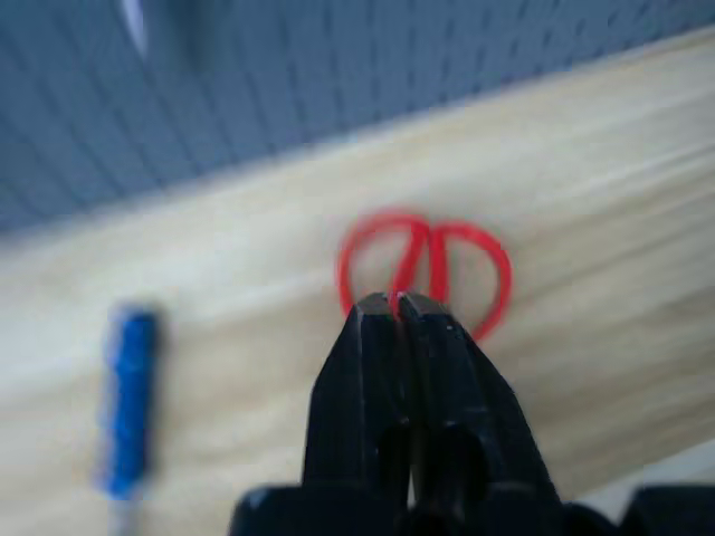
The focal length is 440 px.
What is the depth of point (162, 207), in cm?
28.2
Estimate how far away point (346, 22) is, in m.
0.23
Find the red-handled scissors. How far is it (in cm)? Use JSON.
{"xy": [385, 222], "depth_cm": 25.3}
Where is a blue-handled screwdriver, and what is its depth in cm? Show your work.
Position in the image: (132, 365)
Opposite edges: (108, 420), (149, 424)
Size in pixels = √((149 - 108)² + (424 - 420)²) = 41 px
True size ≈ 1.8 cm
Distance = focal length · true size / size in pixels = 440 · 1.8 / 41 = 19.3 cm
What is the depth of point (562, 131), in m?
0.28
